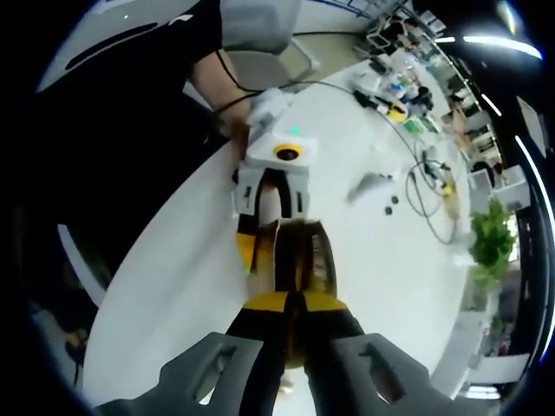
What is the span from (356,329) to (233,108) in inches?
12.20

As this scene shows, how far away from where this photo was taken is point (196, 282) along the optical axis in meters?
0.223

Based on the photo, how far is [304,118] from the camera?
1.216ft

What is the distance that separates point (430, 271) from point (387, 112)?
0.540 meters

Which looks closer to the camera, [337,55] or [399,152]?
[399,152]

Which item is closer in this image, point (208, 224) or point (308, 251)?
point (308, 251)

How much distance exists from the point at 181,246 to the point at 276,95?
23.0 centimetres

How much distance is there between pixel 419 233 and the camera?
0.458 metres

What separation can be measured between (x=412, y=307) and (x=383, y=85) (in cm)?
76.7

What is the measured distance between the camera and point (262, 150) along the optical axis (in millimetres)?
178

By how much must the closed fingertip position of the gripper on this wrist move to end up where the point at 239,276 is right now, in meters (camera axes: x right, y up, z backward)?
(-0.088, -0.044, -0.123)

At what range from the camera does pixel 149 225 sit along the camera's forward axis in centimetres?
21.1

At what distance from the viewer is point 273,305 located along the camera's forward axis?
93mm

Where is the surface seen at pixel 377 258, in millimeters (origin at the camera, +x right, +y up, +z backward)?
(188, -110, -364)

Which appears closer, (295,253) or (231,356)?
(231,356)

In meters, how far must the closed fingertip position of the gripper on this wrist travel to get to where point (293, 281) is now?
0.018

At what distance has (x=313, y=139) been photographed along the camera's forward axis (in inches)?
6.77

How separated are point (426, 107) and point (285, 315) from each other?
0.937m

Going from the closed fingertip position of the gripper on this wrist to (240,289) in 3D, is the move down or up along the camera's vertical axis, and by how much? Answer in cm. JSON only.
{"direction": "down", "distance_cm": 6.4}

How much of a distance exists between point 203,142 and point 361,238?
437 mm

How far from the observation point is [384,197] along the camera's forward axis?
0.415 meters

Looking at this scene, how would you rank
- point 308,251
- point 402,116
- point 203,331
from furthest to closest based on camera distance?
point 402,116, point 203,331, point 308,251

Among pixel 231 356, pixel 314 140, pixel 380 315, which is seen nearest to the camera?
pixel 231 356

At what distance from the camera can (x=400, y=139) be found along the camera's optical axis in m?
0.530

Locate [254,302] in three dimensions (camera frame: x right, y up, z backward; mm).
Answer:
(-22, -54, -95)

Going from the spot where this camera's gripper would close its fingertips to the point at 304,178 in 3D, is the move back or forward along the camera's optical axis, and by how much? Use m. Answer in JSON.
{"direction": "forward", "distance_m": 0.107}

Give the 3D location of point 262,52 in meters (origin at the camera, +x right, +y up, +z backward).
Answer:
(-0.196, 1.034, -0.879)
